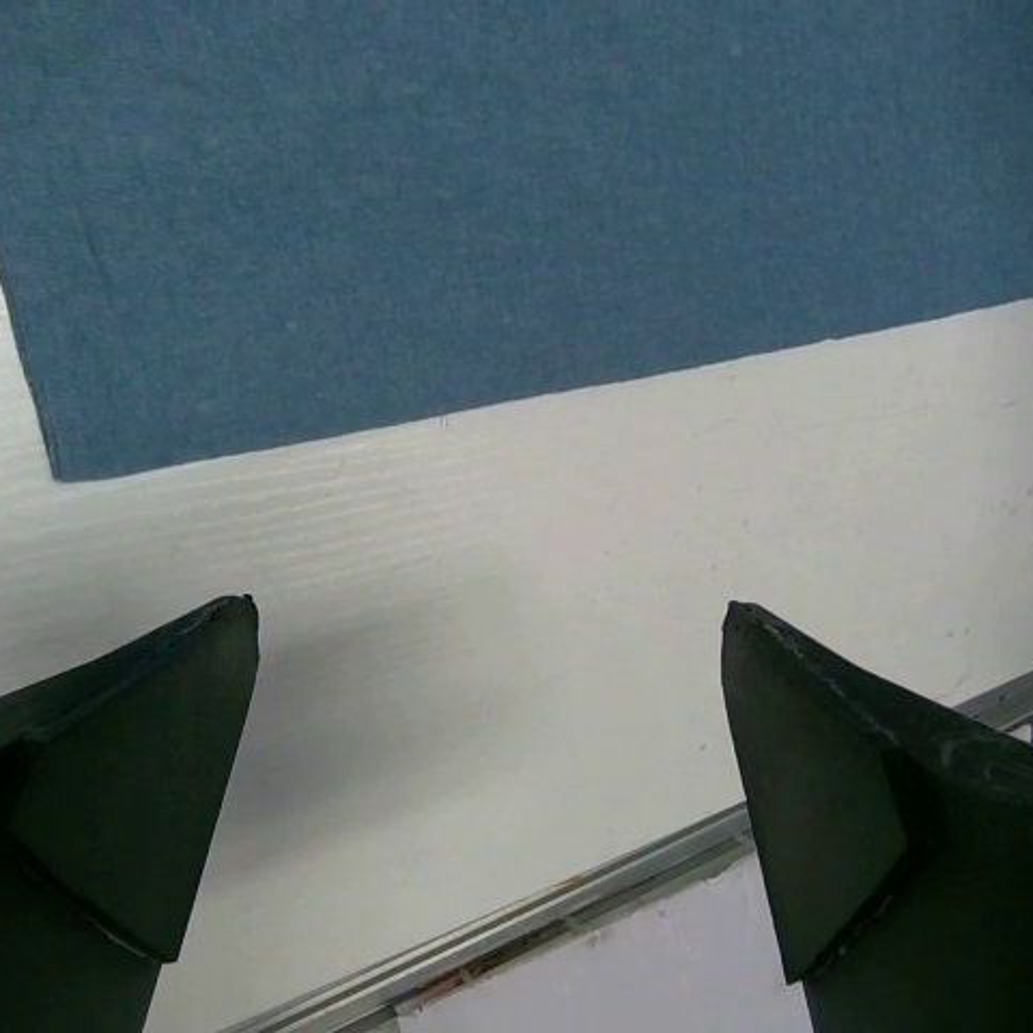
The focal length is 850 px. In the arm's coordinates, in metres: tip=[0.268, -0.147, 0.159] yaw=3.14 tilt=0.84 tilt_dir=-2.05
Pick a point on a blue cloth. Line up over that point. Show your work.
Blue cloth: at (285, 220)
Going straight down, the gripper lands at: (299, 510)
Offset right in the picture ≈ -0.002 m
Offset up in the picture ≈ 0.091 m
Picture right, in the arm's axes = (cos(yaw), sin(yaw)) = (cos(3.14), sin(3.14)) = (-1.000, 0.002)
Picture up, in the arm's axes = (-sin(yaw), cos(yaw)) = (-0.002, -1.000)
Move = offset right × picture right + offset up × picture up = -0.002 × (-1.000, 0.002) + 0.091 × (-0.002, -1.000) = (0.002, -0.091) m
Target = tip + move = (0.268, -0.147) + (0.002, -0.091) = (0.270, -0.238) m
Length of the move = √(0.002² + (-0.091)²) = 0.091 m
Lined up already (within 0.02 m)? 0.091 ≥ 0.02, so no
